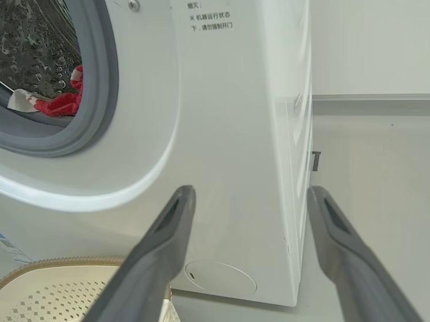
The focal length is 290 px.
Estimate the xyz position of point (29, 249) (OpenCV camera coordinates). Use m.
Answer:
(-0.330, 0.158, 0.523)

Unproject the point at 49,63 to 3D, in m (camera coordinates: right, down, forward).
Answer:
(-0.217, -0.128, 0.408)

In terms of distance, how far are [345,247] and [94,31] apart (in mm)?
244

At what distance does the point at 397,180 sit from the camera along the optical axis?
1.963 ft

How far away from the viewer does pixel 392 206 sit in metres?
0.547

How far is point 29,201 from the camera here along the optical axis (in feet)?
1.361

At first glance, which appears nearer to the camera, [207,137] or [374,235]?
[207,137]

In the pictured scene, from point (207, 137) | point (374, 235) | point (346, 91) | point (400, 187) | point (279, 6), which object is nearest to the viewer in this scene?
point (279, 6)

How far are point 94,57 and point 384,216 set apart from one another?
0.547 metres

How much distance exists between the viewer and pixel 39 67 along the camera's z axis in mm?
413

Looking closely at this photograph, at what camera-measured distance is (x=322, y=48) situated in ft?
2.357

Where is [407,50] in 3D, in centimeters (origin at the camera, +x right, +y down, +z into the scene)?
(45.0, -26.1, 65.8)

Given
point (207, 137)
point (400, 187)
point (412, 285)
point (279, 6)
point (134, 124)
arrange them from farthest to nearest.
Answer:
point (400, 187) > point (412, 285) > point (134, 124) > point (207, 137) > point (279, 6)

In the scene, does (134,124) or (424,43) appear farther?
(424,43)

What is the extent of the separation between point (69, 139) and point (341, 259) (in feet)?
1.057

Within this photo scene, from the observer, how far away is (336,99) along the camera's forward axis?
30.97 inches

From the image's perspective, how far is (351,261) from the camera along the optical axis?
7.8cm

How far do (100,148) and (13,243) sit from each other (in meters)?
0.346

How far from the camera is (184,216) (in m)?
0.099

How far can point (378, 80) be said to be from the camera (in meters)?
0.720

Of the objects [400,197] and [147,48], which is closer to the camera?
[147,48]

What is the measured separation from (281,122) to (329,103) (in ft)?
2.458

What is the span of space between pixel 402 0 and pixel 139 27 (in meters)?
0.636
